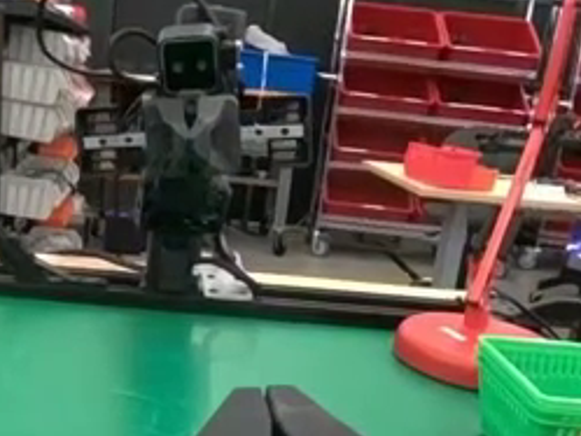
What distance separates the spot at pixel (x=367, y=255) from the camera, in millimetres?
It's about 4138 millimetres away.
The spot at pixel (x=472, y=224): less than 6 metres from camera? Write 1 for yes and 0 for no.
1
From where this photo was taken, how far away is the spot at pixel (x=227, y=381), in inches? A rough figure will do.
The spot at pixel (x=227, y=381) sits about 23 inches away.
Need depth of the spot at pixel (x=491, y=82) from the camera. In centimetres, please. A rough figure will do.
I'd estimate 428 centimetres.
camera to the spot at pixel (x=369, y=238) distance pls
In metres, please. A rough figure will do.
Approximately 4.36 metres.
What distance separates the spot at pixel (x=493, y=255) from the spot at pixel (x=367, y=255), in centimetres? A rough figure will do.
About 344 centimetres apart.
